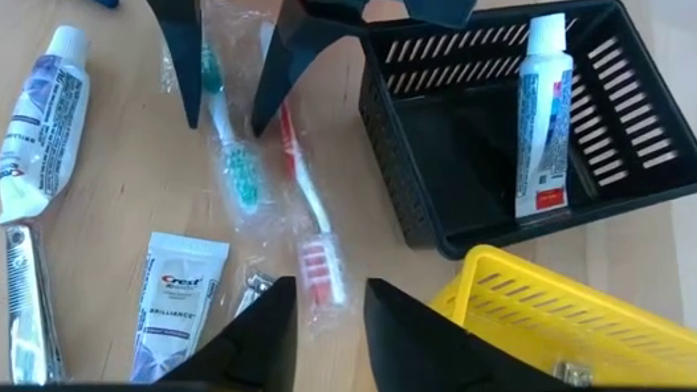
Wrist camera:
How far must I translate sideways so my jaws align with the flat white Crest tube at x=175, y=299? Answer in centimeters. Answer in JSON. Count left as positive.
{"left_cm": 6.3}
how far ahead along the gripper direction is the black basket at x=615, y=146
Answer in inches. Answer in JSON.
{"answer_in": 5.6}
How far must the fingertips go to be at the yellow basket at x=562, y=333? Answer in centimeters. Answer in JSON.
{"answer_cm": 14.9}
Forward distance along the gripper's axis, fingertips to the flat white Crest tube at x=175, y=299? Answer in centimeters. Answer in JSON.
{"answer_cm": 6.8}
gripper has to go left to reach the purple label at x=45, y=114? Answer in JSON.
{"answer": true}
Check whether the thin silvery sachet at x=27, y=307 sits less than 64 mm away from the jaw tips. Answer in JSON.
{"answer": false}
